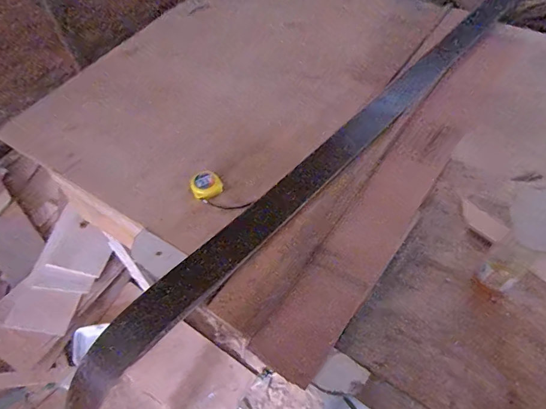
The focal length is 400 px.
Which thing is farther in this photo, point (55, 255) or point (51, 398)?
point (55, 255)

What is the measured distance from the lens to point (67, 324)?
4.788 feet

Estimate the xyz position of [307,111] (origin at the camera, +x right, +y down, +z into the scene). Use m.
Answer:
(0.092, -0.251, 1.086)

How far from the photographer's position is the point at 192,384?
1.374 m

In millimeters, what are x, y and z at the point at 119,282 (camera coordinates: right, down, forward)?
(-581, 295, 1520)

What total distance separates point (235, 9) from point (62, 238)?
3.752ft

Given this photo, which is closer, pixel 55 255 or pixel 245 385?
pixel 245 385

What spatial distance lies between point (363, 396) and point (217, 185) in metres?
0.871

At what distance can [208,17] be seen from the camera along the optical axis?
912mm

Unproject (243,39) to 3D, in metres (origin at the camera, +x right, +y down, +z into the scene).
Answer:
(-0.070, -0.397, 0.965)

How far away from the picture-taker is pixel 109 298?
150.2cm

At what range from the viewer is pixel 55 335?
4.741 ft

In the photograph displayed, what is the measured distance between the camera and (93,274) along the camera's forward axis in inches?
59.60

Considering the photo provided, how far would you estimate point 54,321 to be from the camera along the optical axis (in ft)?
4.781

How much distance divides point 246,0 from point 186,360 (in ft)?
3.772

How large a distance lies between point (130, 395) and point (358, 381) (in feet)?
2.476

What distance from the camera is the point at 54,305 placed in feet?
4.825

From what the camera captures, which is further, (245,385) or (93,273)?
(93,273)

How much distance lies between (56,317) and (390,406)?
119.7cm

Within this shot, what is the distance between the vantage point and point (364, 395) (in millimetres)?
1301

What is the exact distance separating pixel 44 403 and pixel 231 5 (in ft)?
4.444
